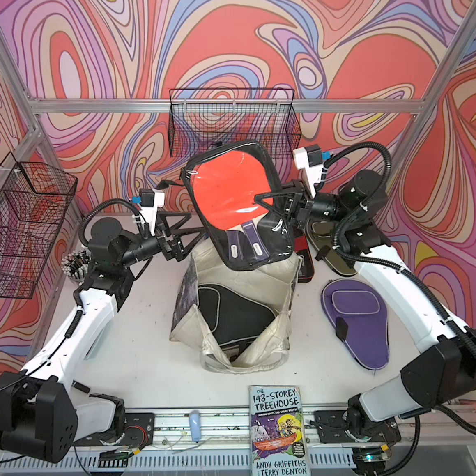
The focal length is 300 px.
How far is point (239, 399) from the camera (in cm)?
79.5
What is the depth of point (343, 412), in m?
0.765
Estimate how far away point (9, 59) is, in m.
0.797
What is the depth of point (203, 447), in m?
0.722
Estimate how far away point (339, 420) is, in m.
0.754
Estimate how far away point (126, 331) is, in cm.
89.8
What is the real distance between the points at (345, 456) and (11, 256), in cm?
95.0
